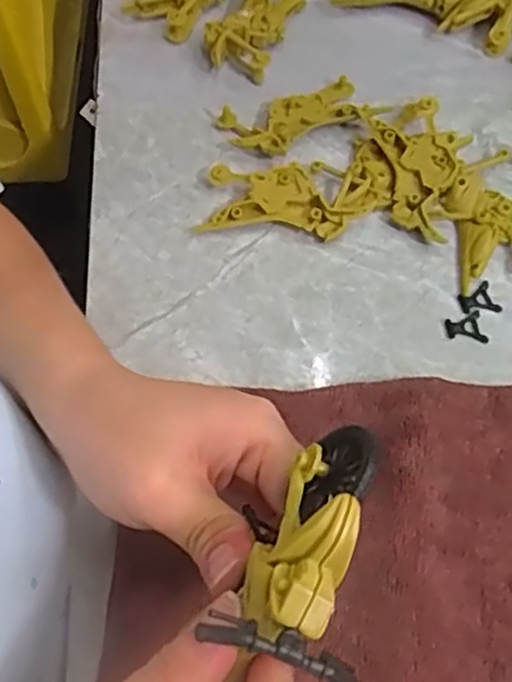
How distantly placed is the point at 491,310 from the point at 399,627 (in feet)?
0.61

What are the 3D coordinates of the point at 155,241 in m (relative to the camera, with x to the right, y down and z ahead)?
(-0.063, -0.061, 0.436)

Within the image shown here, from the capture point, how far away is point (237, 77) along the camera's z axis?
0.51 m

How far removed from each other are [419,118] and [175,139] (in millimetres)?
162

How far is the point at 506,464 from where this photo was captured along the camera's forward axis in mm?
360

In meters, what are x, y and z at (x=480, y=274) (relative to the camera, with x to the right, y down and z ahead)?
(0.131, -0.039, 0.422)

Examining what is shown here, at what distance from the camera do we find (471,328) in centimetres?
40.6

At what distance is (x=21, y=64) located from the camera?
489 mm

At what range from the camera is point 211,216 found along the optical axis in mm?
440

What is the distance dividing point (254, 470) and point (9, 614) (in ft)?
0.35

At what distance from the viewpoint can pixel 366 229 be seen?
44.1 centimetres

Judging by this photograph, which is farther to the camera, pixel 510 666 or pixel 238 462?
pixel 510 666

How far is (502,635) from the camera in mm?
320

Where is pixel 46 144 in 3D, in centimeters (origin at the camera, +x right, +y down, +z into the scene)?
(-16.8, -15.7, 55.8)

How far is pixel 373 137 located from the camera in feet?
1.53

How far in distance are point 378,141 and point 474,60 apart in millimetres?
124

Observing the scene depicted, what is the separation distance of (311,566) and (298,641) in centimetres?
2.0

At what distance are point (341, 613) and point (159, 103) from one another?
0.36m

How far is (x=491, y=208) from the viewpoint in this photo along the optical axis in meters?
0.44
